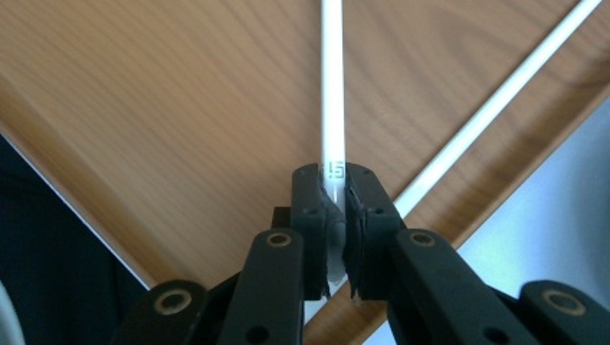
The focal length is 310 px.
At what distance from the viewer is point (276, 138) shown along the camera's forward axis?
0.386ft

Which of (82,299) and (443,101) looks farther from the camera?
(82,299)

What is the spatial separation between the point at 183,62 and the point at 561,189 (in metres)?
0.153

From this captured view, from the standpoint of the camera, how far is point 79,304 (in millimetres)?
223

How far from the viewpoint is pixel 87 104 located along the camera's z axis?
0.390ft

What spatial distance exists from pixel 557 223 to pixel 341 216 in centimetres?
9.2

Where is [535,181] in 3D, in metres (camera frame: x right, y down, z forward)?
(0.089, 0.004, 0.119)

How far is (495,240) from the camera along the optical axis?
11.9 centimetres

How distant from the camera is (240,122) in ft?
0.386

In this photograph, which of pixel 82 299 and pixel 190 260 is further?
pixel 82 299

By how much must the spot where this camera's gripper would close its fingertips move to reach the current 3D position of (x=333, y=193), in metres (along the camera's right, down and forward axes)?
(0.000, 0.000, -0.020)

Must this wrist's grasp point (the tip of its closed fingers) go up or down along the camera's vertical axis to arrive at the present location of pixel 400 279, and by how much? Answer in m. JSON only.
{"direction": "down", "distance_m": 0.017}

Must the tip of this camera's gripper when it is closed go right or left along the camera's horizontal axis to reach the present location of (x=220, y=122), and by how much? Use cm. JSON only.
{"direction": "left", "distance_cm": 4.0}

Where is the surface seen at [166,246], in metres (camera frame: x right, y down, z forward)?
(-0.052, 0.028, 0.118)

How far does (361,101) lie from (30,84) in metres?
0.127

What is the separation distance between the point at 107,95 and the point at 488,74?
0.475 feet

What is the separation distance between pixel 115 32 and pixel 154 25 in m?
0.015

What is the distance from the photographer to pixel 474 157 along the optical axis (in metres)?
0.116

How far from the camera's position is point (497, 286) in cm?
11.9

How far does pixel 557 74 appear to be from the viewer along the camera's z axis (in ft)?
0.383

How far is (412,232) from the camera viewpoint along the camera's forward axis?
73mm

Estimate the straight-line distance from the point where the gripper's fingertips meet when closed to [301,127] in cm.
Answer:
2.6

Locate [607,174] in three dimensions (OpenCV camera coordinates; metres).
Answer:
(0.117, 0.001, 0.120)

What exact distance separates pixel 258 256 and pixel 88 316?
0.763 ft

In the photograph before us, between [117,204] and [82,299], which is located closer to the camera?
[117,204]
